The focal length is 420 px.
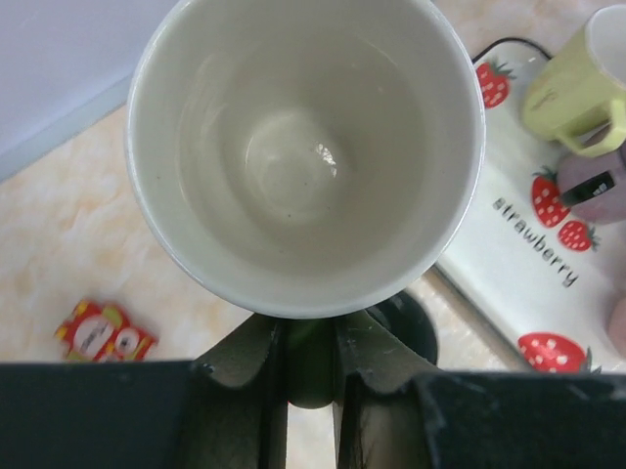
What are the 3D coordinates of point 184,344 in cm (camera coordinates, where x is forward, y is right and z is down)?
(35.9, -11.0, 9.4)

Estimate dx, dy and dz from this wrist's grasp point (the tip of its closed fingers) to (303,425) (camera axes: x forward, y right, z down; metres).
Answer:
(0.205, -0.008, 0.141)

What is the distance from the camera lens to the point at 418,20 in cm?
9.0

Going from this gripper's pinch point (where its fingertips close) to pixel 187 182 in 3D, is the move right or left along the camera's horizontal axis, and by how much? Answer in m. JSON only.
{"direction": "left", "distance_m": 0.031}

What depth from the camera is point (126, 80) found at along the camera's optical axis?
40.4cm

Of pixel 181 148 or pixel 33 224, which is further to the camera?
pixel 33 224

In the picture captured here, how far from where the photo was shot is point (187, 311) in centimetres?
36.6

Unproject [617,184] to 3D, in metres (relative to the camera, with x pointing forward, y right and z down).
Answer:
(0.351, 0.255, -0.042)

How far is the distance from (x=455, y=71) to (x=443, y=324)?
329 mm

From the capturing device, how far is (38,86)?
34.5 cm

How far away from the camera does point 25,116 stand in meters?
0.359

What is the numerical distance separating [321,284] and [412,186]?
35 mm

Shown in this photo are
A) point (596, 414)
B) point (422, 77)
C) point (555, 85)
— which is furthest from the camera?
point (555, 85)

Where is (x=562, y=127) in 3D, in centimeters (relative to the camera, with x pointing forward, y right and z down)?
(39.5, 23.6, -10.1)

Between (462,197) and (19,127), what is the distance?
40.4 centimetres

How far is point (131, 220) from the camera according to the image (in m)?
0.379

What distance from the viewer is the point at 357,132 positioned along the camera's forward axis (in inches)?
4.95

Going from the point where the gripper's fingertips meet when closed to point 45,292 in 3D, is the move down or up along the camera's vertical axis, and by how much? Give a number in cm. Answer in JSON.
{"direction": "down", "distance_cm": 3.0}

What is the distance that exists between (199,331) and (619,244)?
0.417 m

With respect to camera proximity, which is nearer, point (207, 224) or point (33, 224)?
point (207, 224)

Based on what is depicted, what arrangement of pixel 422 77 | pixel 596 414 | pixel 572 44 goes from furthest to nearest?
pixel 572 44
pixel 422 77
pixel 596 414

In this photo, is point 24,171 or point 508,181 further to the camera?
point 508,181

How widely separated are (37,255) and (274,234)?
1.091 ft

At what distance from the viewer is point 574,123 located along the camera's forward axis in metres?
0.383

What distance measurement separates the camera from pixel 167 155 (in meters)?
0.100

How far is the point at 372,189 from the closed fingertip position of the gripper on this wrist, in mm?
46

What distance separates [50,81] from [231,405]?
1.298 ft
